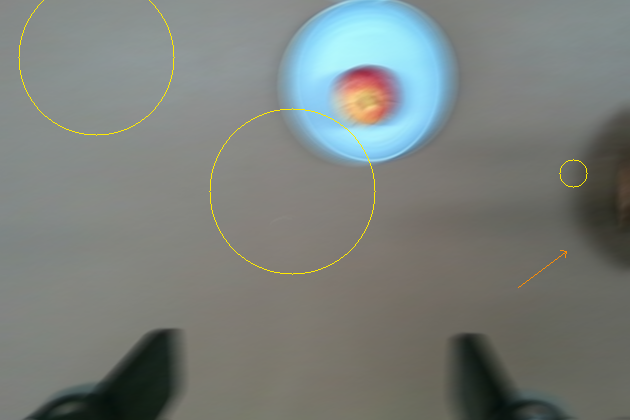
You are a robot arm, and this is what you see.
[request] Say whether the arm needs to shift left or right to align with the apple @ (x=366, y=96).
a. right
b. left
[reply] a
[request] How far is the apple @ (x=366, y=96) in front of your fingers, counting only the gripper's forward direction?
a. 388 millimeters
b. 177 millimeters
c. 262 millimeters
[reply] a
